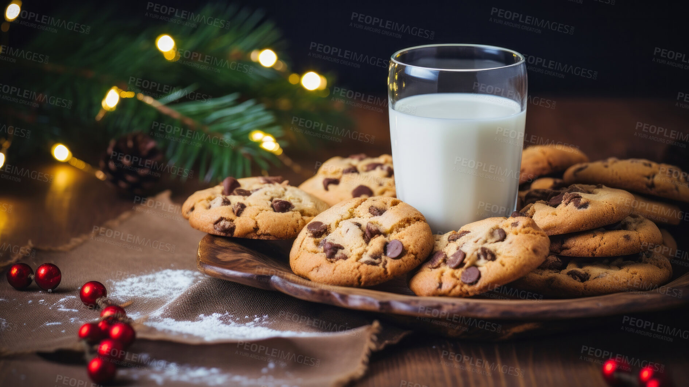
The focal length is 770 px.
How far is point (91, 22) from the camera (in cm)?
61.1
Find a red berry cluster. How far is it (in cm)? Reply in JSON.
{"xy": [104, 334], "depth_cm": 38.2}
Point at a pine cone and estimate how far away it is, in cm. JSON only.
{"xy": [133, 163], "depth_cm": 58.4}
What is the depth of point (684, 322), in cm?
39.2
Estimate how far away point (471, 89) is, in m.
0.450
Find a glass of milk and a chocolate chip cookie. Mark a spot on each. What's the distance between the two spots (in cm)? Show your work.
Glass of milk: pixel (457, 129), depth ~ 43.3 cm
Chocolate chip cookie: pixel (596, 274), depth ~ 40.0 cm
Difference in the image plane ~ 10.4 cm
Depth difference = 43.3 - 40.0 = 3.3 cm
Total distance = sqrt(difference in the image plane**2 + depth difference**2) = sqrt(10.4**2 + 3.3**2) = 10.9 cm
